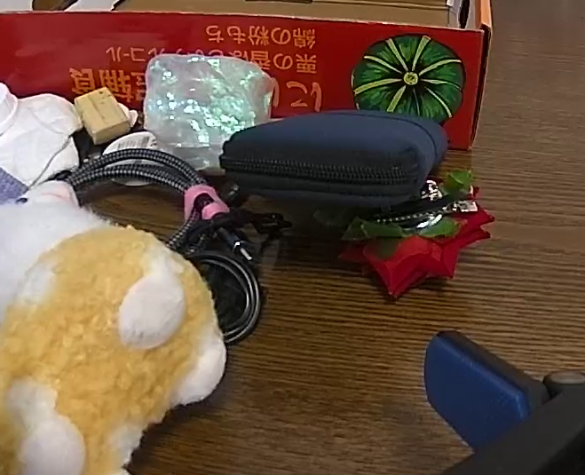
### How much distance separates the camera from pixel (206,431)?
1: 210.8 centimeters
2: 46.5 centimeters
3: 99.0 centimeters
4: 21.8 centimeters
4

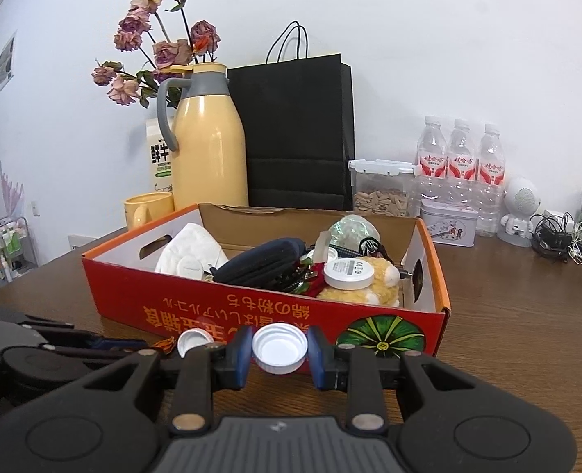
### How much distance separates the camera from pixel (58,252)?
1: 121.9 centimeters
2: 209.5 centimeters
1

